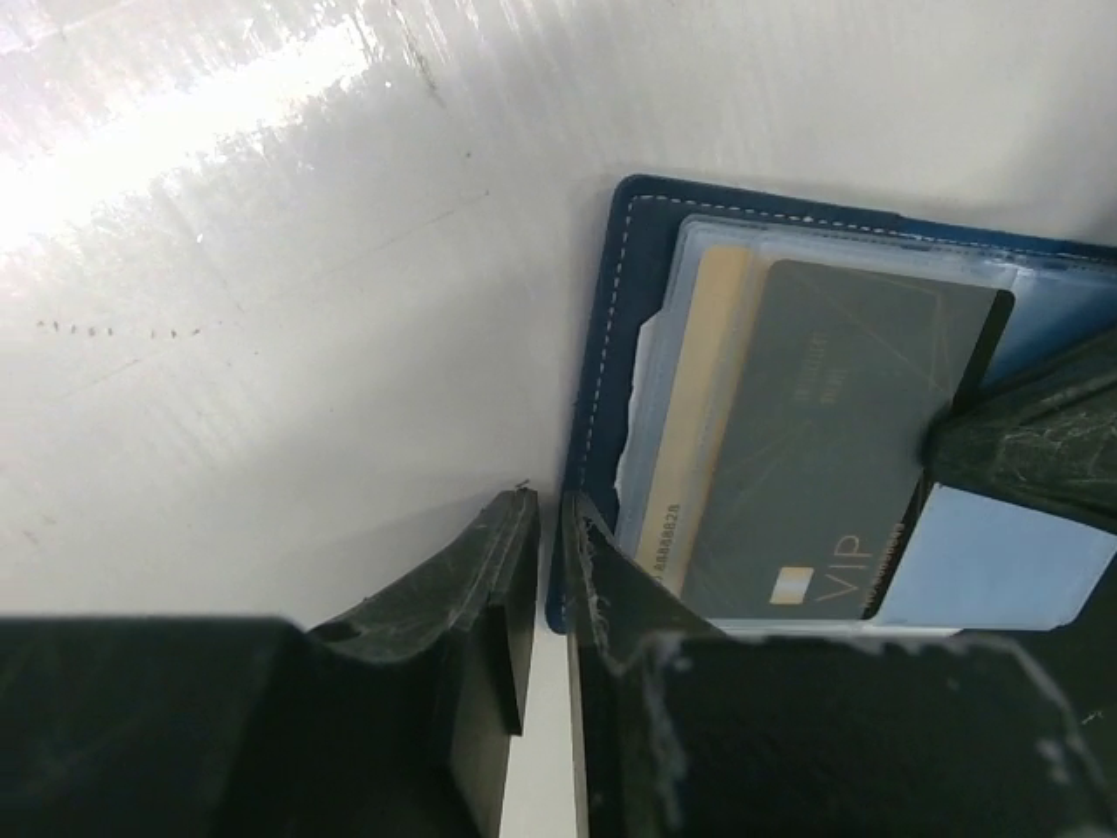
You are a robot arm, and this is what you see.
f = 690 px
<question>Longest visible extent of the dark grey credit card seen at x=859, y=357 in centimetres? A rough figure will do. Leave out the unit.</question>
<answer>8</answer>
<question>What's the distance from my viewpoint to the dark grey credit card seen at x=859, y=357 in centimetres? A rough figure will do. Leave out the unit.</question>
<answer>14</answer>
